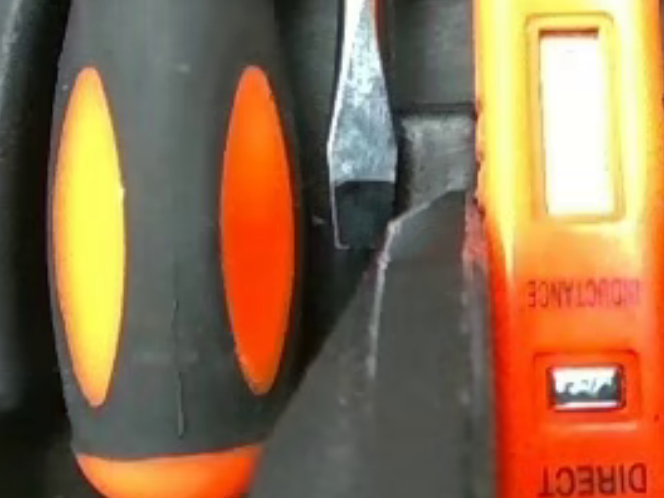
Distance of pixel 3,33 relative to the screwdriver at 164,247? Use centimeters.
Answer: 3.0 centimeters
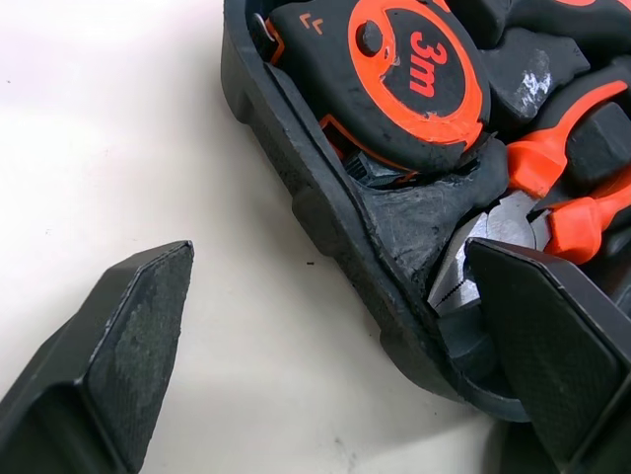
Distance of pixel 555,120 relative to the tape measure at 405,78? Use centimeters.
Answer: 7.7 centimeters
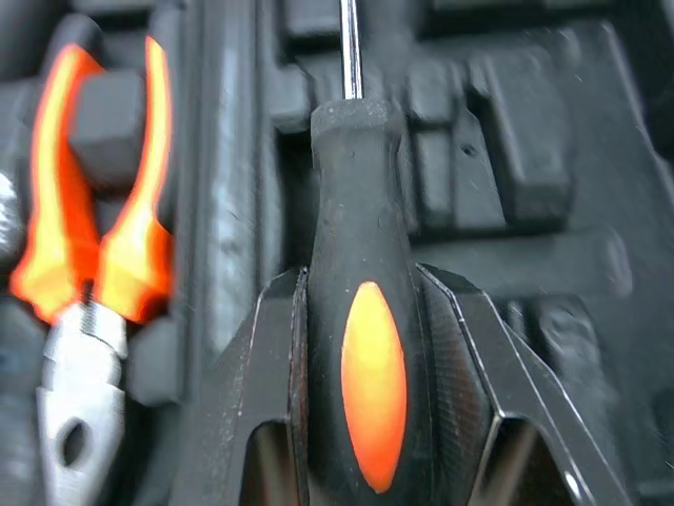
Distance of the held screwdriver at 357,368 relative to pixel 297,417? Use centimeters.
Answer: 1.4 centimeters
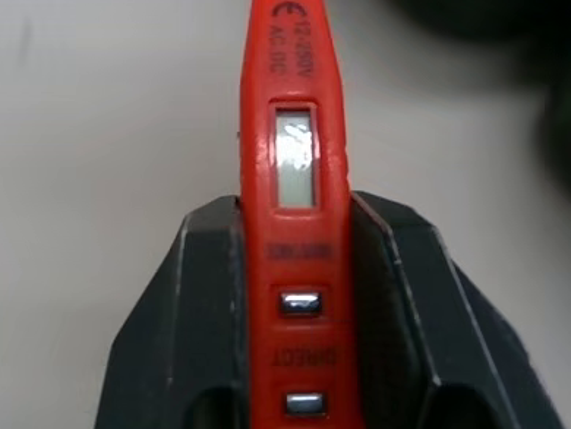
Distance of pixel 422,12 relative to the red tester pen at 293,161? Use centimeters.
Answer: 10.0 centimeters
